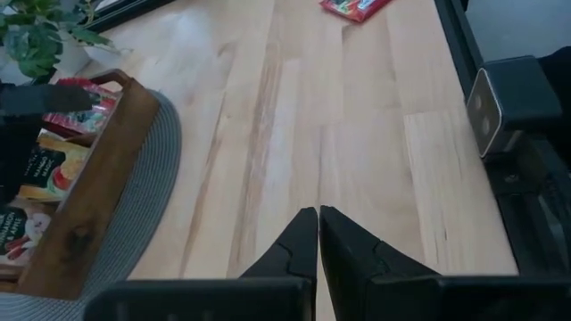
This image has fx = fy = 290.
Which lies at a shorter distance from the camera: the surface at (164,100) or the surface at (283,209)?
the surface at (283,209)
Which lies at a shorter distance from the camera: the surface at (409,155) or the surface at (550,207)?
the surface at (550,207)
Which lies at a shorter distance from the camera: the surface at (158,224) or the surface at (200,35)?
the surface at (158,224)
